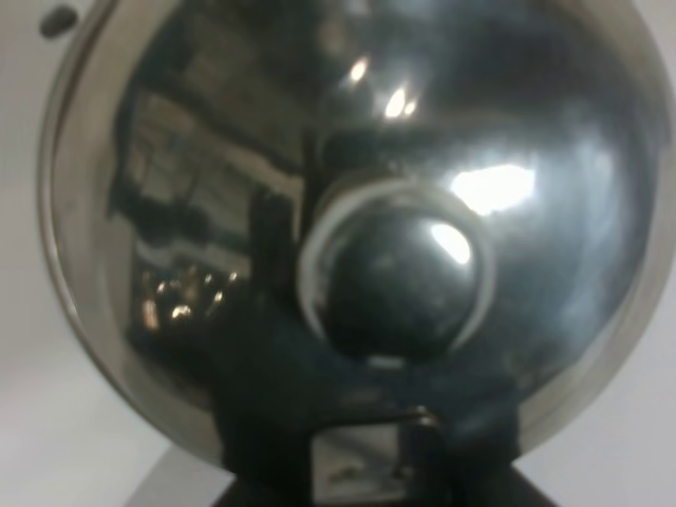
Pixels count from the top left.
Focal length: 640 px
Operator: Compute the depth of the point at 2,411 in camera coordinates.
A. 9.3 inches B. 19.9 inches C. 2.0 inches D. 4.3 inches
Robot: A.
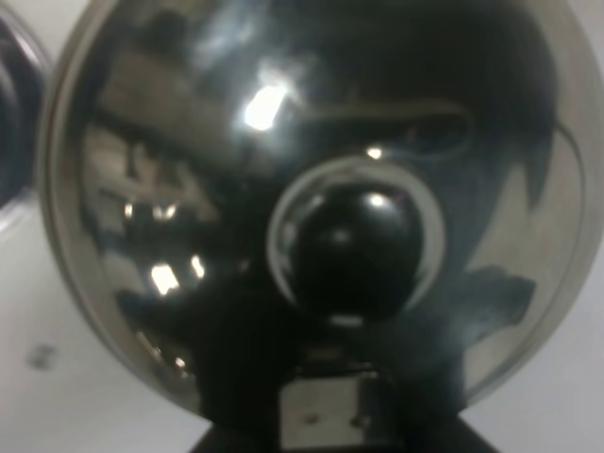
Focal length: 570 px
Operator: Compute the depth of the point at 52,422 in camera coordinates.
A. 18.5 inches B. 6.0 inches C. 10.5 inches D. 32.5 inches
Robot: C.
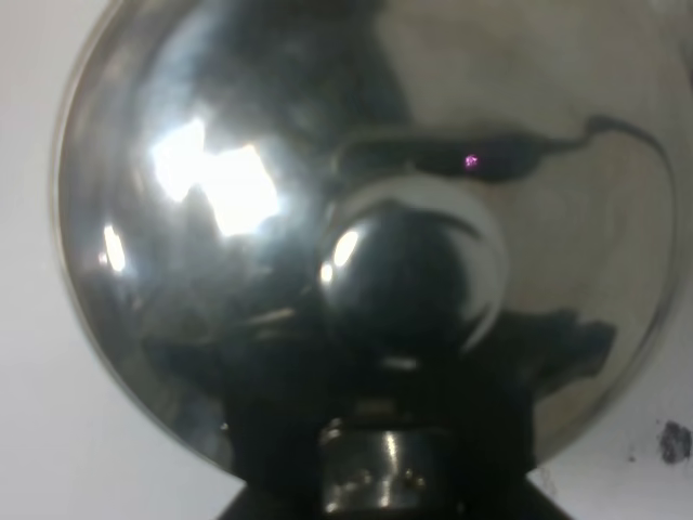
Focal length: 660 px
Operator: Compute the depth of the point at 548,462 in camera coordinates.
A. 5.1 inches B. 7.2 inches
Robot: B.
